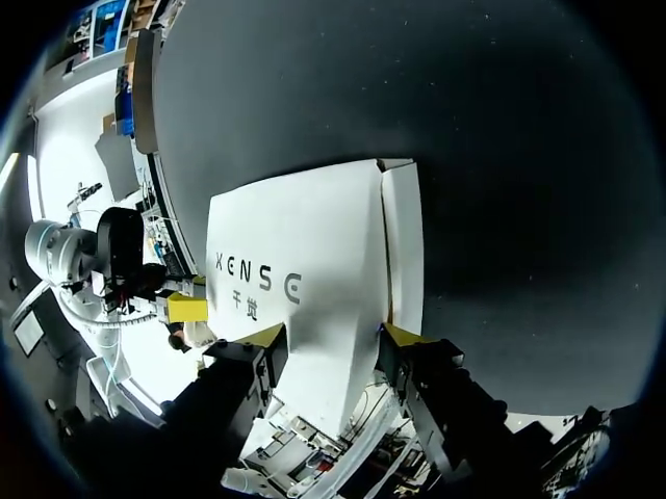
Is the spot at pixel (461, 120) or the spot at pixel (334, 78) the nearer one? the spot at pixel (461, 120)
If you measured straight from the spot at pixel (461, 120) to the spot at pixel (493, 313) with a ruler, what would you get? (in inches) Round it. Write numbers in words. five inches
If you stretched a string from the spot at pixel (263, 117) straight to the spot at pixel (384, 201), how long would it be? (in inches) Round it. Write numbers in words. six inches
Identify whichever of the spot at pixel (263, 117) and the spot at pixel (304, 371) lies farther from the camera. the spot at pixel (263, 117)
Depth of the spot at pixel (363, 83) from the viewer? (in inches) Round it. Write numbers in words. four inches
